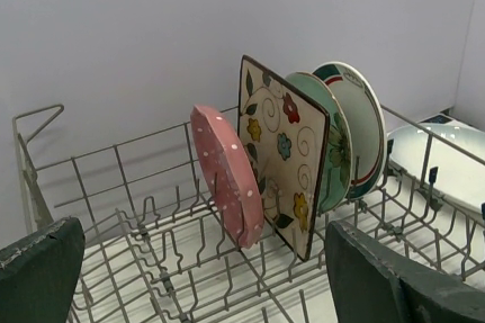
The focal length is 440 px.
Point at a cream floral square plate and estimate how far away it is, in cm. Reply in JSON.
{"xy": [283, 124], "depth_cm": 54.5}
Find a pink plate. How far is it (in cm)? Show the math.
Location: (227, 170)
Edges: (201, 106), (255, 241)
Apparent span = sqrt((255 - 201)^2 + (241 - 106)^2) = 145 px
Physical span: about 17.6 cm
Depth = focal length * physical span / apparent span = 440 * 17.6 / 145 = 53.4 cm
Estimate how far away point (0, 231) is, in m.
0.632
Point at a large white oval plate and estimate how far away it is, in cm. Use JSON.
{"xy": [465, 180], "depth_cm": 71.8}
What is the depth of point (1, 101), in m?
0.549
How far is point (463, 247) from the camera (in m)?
0.609
